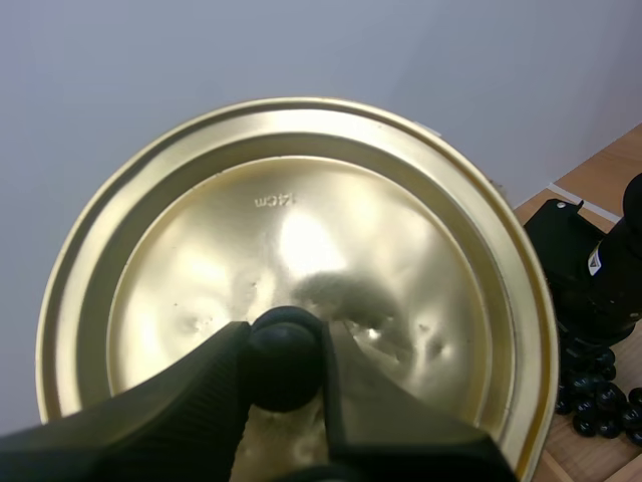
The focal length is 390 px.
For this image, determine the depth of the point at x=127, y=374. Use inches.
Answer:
The point at x=127, y=374 sits about 5.6 in away.
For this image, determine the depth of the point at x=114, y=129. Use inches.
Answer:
The point at x=114, y=129 sits about 11.4 in away.
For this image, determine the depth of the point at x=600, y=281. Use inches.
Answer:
The point at x=600, y=281 sits about 11.4 in away.
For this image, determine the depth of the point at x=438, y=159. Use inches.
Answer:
The point at x=438, y=159 sits about 5.4 in away.
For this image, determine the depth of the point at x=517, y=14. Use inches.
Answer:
The point at x=517, y=14 sits about 15.6 in away.
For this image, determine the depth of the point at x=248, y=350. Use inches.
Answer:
The point at x=248, y=350 sits about 4.4 in away.
